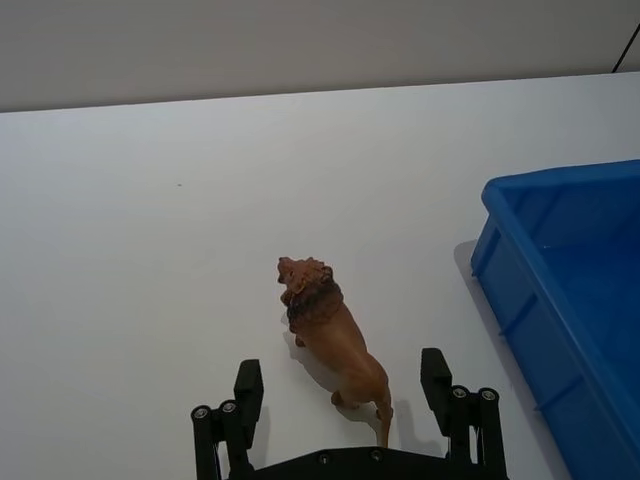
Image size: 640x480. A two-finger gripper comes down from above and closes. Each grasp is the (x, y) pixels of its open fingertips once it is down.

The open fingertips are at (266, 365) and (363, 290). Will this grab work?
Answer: Yes

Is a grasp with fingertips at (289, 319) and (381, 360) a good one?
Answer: No

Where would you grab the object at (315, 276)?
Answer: [[295, 372], [367, 308]]

